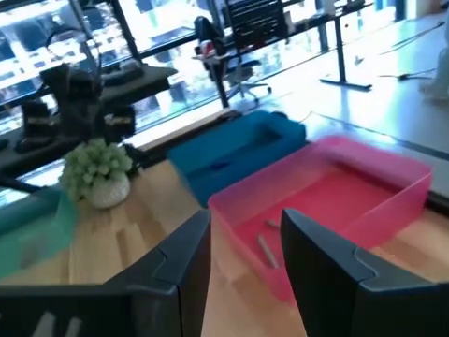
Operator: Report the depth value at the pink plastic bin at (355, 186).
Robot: 19.2 in.
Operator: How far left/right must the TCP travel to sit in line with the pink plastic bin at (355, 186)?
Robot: Right by 8.2 in.
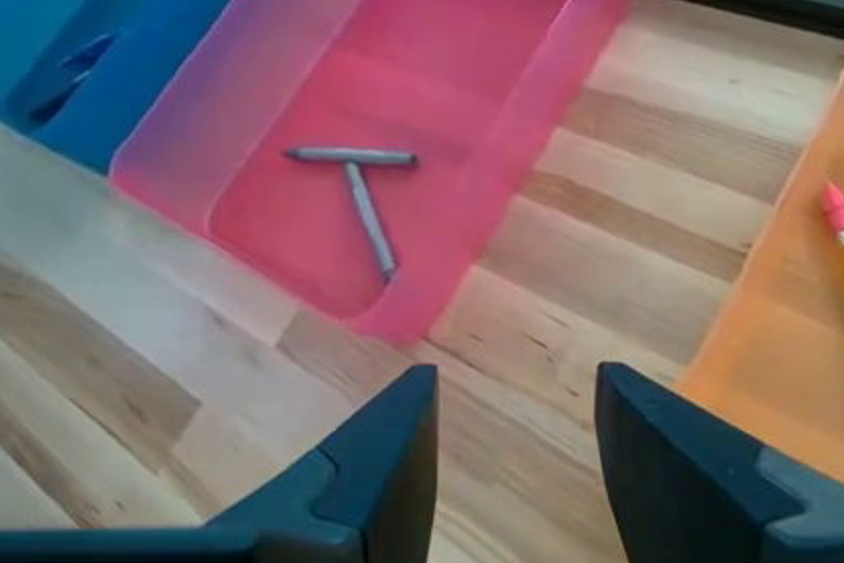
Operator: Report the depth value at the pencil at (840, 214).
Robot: 11.2 in.
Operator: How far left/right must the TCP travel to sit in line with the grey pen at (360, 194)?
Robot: Left by 2.6 in.
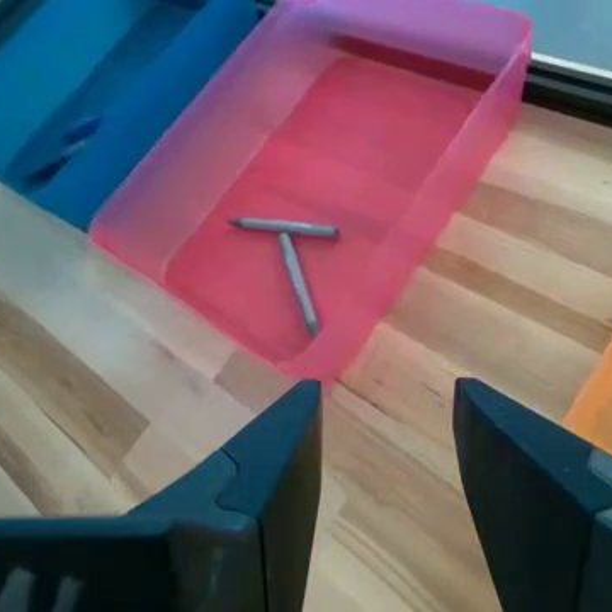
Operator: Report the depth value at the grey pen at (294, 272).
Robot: 14.3 in.
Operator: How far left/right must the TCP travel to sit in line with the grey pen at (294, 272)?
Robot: Left by 1.6 in.
